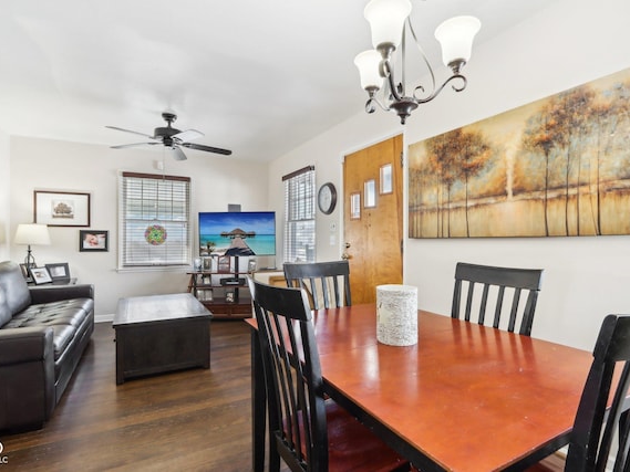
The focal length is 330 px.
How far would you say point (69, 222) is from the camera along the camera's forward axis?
4548mm

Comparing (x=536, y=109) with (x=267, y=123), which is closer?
(x=536, y=109)

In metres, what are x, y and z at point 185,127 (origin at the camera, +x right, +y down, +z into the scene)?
(-1.56, -1.31, 3.92)

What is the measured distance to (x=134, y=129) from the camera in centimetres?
400

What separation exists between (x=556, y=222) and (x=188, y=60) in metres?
2.69

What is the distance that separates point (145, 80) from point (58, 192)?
9.35 feet

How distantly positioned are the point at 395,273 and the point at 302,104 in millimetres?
1902

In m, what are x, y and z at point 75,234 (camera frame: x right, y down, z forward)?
(-3.39, -0.02, 4.59)

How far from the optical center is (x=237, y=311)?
472 cm

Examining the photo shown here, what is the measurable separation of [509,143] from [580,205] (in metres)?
0.56

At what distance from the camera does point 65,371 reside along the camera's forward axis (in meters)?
2.43

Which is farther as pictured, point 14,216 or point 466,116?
point 14,216

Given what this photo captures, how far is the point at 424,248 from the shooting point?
2.71 metres

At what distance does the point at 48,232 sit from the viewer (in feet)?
13.8

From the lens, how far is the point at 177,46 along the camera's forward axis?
227 cm

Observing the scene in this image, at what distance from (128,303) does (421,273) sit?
9.68ft

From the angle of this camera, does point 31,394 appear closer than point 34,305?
Yes

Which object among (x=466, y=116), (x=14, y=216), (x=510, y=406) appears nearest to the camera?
(x=510, y=406)

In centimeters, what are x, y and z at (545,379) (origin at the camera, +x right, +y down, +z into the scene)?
(71, 44, 101)

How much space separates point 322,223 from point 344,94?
1.63 meters

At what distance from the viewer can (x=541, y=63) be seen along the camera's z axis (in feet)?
6.38

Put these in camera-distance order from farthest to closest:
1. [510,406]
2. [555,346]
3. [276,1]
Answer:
[276,1] > [555,346] > [510,406]

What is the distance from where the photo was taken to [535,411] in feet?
2.71
